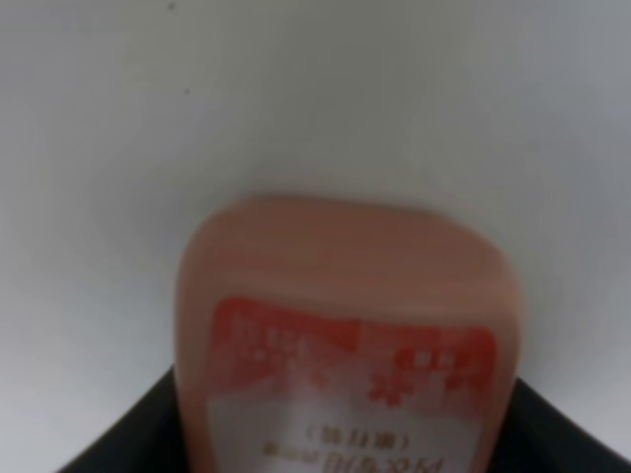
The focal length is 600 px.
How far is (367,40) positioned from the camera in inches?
4.27

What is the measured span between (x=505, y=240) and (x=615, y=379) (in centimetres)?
4.0

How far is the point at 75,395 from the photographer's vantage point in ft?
0.446

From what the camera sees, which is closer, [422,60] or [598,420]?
[422,60]

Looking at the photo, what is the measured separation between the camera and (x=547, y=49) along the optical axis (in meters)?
0.108

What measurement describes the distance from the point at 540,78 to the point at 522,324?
0.148 ft

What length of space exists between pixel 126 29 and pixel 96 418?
0.085m

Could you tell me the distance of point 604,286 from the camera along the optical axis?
122 mm

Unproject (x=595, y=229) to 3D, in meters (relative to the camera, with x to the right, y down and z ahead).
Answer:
(0.054, -0.002, 0.118)

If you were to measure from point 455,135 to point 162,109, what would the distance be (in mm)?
55

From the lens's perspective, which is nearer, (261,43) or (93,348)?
(261,43)

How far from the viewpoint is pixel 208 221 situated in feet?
0.384

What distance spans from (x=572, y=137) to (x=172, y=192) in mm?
77

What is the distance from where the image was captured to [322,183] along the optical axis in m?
0.117

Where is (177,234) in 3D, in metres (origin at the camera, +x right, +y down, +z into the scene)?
(-0.028, -0.001, 0.122)

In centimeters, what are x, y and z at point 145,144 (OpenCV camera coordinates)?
(-3.3, -1.8, 11.6)

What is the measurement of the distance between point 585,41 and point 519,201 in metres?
0.030

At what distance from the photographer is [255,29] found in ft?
0.356

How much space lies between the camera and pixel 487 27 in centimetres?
10.7

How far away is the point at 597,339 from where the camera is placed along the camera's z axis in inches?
4.94
